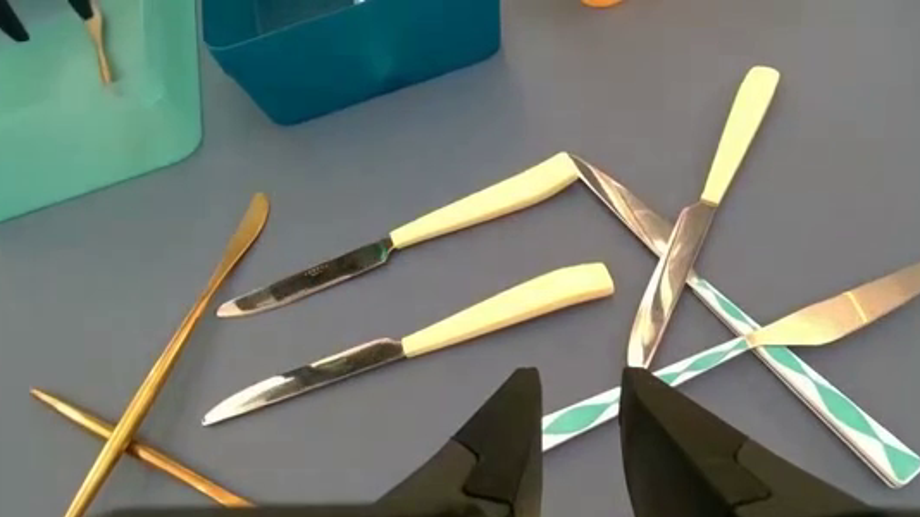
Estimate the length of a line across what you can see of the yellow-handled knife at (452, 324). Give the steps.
Actual span ~ 20.5 cm
Opposite edges: (226, 398), (609, 274)
Apparent span = sqrt((609 - 226)**2 + (398 - 274)**2) = 403 px
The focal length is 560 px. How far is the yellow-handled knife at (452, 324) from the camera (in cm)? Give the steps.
Depth = focal length * actual span / apparent span = 560 * 20.5 / 403 = 28.5 cm
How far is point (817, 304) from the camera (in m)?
0.263
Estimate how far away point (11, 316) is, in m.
0.332
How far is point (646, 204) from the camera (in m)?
0.310
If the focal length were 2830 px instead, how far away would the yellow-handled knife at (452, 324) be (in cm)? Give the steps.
Depth = focal length * actual span / apparent span = 2830 * 20.5 / 403 = 144.0 cm
